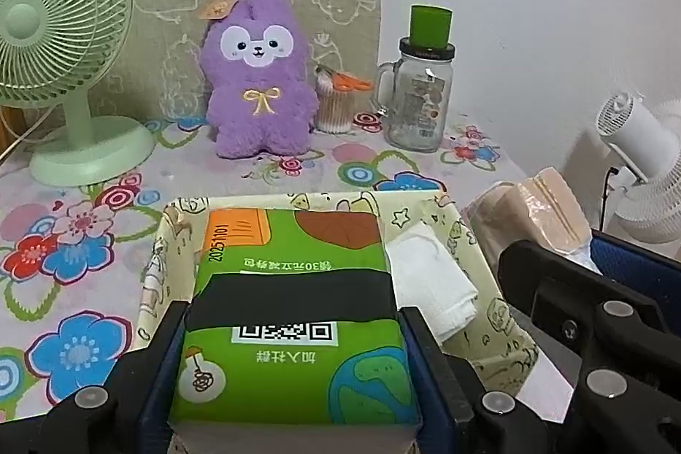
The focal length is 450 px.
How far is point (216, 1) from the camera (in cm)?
57.4
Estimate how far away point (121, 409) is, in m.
0.073
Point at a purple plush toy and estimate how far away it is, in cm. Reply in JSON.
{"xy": [261, 81], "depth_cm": 52.1}
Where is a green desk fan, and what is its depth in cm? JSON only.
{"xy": [39, 37], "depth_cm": 35.7}
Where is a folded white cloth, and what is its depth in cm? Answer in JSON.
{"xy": [433, 278], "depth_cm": 25.5}
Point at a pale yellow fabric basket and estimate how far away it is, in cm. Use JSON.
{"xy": [495, 314], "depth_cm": 22.1}
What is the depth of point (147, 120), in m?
0.652
